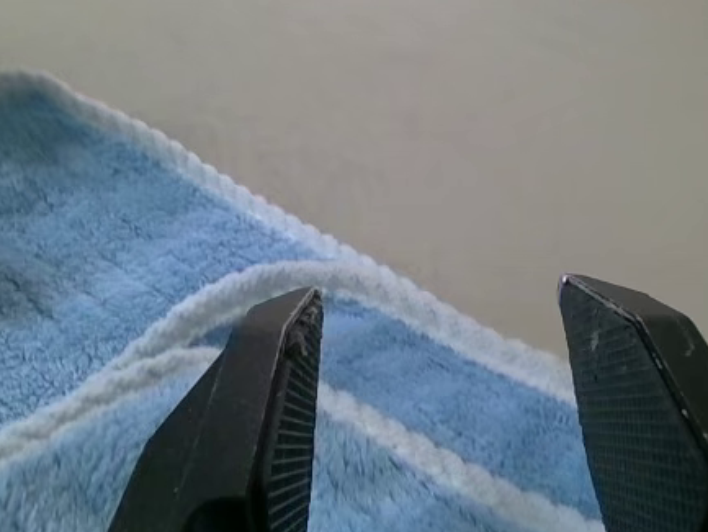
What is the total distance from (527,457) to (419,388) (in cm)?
2.8

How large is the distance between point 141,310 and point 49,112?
0.105m

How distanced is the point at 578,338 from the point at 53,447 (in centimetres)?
10.5

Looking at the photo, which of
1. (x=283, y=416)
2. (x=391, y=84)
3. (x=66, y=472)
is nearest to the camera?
(x=283, y=416)

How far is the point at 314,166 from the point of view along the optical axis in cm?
21.7

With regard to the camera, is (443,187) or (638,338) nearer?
(638,338)

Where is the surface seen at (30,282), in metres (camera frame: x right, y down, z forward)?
(-0.088, 0.005, 0.179)

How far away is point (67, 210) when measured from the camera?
0.201 meters

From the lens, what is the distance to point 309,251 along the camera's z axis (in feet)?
0.590

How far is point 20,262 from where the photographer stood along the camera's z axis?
0.604ft

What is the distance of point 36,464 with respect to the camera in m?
0.129

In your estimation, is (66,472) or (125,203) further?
(125,203)

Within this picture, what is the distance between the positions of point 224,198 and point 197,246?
0.021 metres

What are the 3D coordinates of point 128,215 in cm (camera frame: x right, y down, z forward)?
(-6.9, -1.5, 19.9)

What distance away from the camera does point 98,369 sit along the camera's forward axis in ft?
0.505

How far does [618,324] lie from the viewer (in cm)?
7.9

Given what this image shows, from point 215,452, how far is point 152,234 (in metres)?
0.137

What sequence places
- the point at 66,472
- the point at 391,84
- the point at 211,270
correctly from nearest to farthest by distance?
the point at 66,472, the point at 211,270, the point at 391,84

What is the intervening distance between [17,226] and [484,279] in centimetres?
13.9

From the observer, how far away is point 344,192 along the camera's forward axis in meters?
0.206

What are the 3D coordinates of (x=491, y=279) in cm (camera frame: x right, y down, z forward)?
(3.8, 0.4, 17.4)

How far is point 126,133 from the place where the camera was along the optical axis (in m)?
0.223

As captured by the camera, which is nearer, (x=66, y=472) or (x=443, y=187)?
(x=66, y=472)
